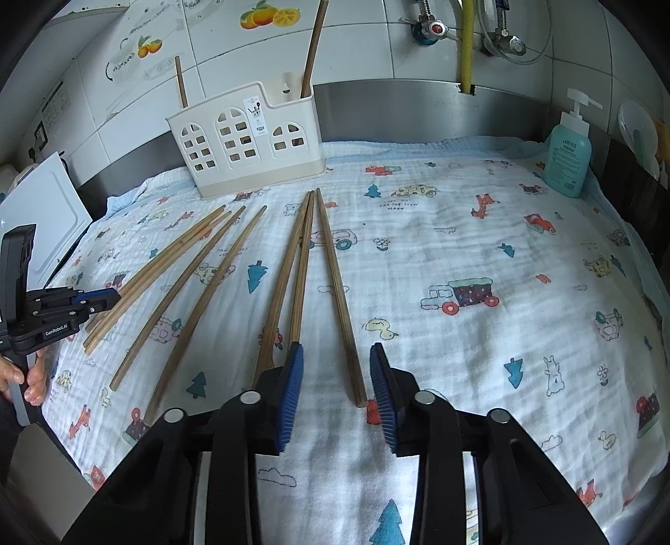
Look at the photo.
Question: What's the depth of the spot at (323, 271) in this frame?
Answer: The depth is 0.198 m.

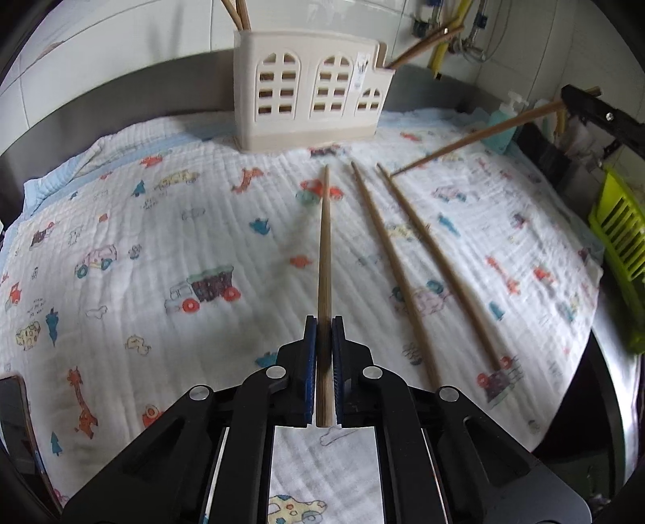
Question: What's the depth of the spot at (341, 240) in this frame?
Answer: The depth is 0.194 m.

